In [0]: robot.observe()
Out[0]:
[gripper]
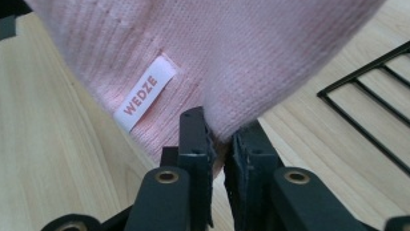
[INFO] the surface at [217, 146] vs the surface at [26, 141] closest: The surface at [217, 146].
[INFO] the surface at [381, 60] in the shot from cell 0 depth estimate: 25.6 cm.
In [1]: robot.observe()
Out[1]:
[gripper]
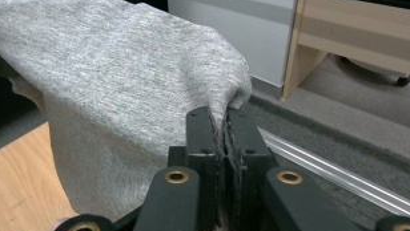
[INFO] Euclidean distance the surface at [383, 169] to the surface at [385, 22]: 57.0 cm.
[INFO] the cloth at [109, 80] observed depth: 12.7 cm.
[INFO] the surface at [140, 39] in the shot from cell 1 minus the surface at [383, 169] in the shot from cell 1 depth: -103.8 cm.
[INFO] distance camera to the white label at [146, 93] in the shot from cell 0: 12.9 cm.
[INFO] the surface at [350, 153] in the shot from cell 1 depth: 124.9 cm.
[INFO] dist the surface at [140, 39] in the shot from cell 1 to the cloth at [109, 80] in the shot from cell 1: 3.0 cm.
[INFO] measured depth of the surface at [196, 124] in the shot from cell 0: 9.5 cm.
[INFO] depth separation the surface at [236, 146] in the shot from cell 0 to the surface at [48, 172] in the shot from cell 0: 13.1 cm.
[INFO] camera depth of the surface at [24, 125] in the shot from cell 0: 24.9 cm.
